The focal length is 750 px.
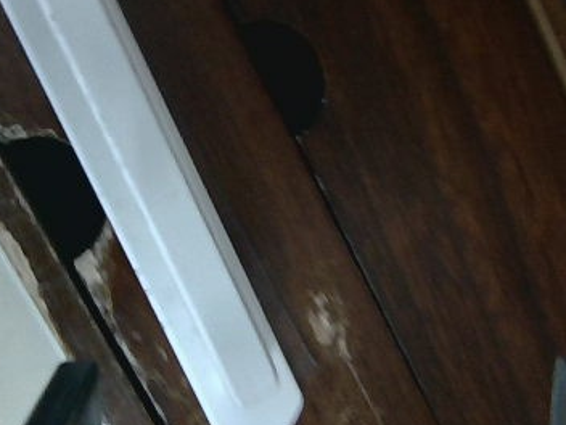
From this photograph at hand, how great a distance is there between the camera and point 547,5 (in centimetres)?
26.4

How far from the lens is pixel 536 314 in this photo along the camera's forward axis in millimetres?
275

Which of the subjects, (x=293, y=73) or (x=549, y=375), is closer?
(x=293, y=73)

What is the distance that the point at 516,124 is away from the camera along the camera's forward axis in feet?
0.87

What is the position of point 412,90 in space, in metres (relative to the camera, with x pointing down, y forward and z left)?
(-0.041, 0.252, -0.043)

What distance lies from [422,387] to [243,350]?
78 millimetres

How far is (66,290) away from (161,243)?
0.04 meters

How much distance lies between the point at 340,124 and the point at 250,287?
0.203 ft

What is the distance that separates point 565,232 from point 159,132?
0.514 ft

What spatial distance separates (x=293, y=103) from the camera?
0.790ft

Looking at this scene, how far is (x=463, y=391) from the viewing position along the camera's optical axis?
10.60 inches

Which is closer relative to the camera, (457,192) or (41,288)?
(41,288)

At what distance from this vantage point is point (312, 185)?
24.5 centimetres

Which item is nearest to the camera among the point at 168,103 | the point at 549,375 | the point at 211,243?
the point at 211,243

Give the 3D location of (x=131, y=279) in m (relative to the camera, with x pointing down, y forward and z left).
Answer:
(0.020, 0.230, 0.046)

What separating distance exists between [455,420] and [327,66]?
132 millimetres

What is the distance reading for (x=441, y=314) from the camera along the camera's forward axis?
10.38 inches

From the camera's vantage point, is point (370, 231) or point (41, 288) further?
point (370, 231)

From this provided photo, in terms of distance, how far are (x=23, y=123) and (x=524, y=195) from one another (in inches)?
6.72

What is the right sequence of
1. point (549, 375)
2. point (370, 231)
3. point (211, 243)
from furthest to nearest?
point (549, 375) > point (370, 231) > point (211, 243)

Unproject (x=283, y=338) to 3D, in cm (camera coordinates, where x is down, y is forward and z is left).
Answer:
(4.1, 24.7, 0.0)

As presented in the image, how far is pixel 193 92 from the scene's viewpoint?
0.759 ft

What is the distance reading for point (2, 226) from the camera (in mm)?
217
